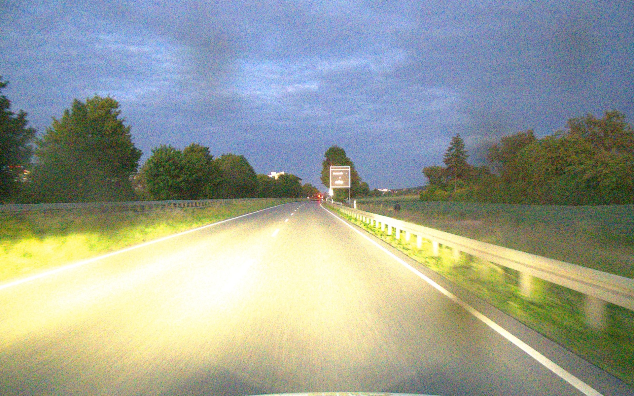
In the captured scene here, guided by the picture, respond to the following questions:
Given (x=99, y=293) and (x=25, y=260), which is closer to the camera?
(x=99, y=293)

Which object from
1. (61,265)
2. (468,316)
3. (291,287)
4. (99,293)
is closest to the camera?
(468,316)

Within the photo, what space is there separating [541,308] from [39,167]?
45379 millimetres

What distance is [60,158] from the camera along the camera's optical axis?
43.3 meters

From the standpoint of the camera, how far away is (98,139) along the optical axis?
156 feet

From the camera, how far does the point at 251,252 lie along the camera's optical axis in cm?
1437

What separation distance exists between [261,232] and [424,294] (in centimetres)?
1409

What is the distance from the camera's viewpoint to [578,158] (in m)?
79.1

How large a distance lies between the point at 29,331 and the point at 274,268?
5.79 meters

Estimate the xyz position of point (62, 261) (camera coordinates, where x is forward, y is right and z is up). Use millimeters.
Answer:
(11492, -5589, -1370)

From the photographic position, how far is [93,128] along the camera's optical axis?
50941 millimetres

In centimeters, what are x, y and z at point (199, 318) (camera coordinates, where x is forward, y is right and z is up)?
(658, -151, -146)

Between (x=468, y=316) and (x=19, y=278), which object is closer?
(x=468, y=316)

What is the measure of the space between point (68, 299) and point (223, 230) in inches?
590

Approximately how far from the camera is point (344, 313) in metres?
7.00

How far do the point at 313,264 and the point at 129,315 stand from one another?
226 inches

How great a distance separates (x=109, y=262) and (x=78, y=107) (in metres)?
39.3

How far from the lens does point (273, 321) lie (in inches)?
258

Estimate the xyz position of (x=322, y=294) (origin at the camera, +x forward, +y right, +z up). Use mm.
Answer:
(8416, 3, -1497)

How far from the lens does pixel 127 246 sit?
15408 millimetres

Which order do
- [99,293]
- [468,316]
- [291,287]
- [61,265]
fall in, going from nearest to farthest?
1. [468,316]
2. [99,293]
3. [291,287]
4. [61,265]

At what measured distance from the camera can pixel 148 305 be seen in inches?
292

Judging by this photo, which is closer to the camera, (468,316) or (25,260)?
(468,316)
